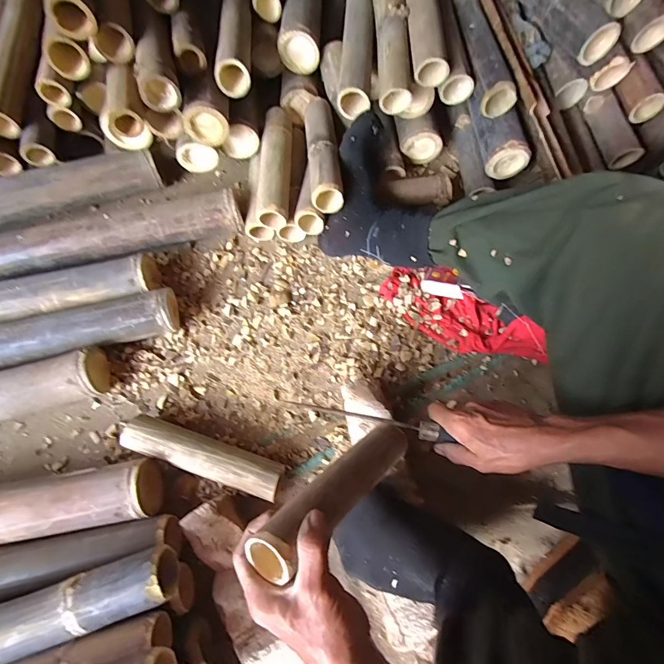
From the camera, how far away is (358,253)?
66.0cm

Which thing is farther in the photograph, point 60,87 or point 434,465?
point 60,87

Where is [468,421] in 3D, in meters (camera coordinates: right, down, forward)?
(0.162, 0.106, 0.446)

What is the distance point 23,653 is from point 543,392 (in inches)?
29.09

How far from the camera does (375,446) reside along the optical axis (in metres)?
0.469

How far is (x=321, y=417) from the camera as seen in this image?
1.942 feet

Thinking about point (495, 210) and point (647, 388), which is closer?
point (647, 388)

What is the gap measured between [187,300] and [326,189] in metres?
0.310

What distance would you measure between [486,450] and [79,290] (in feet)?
2.106

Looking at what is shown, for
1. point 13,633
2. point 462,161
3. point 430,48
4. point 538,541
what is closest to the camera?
point 13,633

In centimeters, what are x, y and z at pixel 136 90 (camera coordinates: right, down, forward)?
(-28.7, -35.6, 55.9)

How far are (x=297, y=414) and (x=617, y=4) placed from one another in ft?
2.699

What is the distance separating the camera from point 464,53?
0.640 meters

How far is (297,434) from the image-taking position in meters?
0.585

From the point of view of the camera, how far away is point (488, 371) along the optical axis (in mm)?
612

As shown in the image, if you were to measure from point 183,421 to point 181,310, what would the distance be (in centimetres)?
19.3

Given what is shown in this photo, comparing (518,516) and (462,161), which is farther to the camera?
(462,161)

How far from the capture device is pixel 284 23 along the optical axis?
0.648m

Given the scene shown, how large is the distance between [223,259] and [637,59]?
2.561ft

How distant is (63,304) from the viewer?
616 mm

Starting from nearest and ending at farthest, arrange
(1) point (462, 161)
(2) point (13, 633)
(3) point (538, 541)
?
(2) point (13, 633) < (3) point (538, 541) < (1) point (462, 161)

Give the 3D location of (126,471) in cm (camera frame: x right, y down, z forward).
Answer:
(-27.7, 18.8, 50.9)

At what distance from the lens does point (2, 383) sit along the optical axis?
1.840ft
